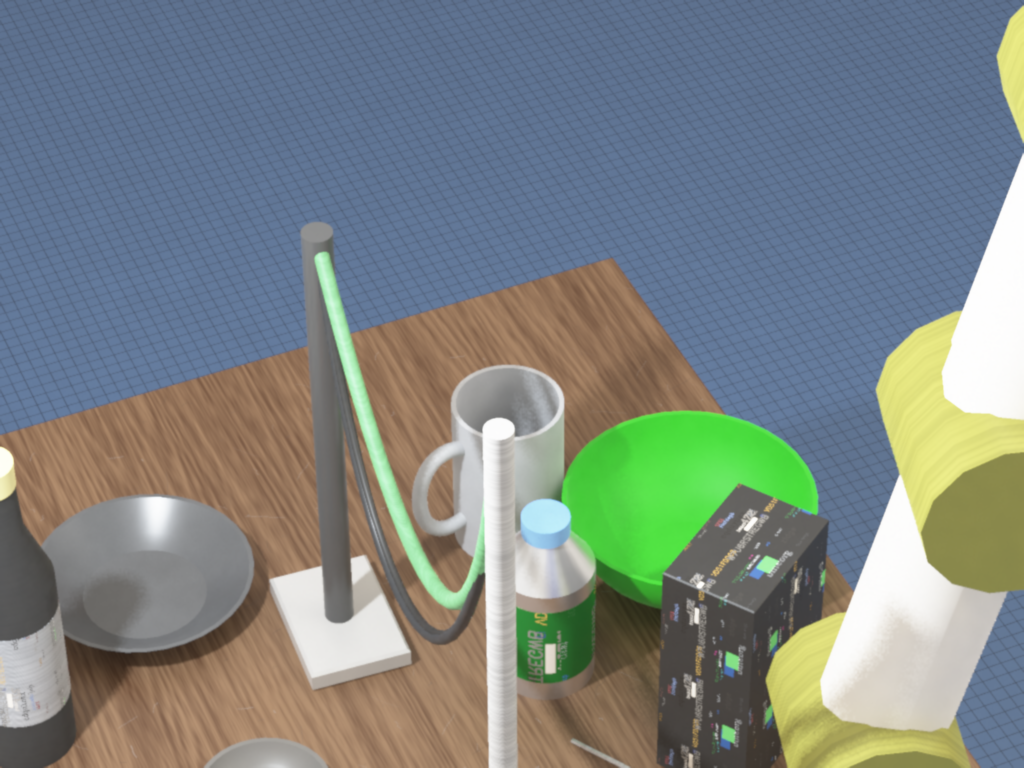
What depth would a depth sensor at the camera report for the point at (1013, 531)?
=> 1.70 meters
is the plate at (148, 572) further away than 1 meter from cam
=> Yes
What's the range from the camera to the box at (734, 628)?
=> 1.98 meters
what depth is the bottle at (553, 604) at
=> 2.08 meters
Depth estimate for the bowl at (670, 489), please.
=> 2.26 meters
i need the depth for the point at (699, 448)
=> 2.25 meters
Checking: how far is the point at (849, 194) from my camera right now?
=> 3.51 meters
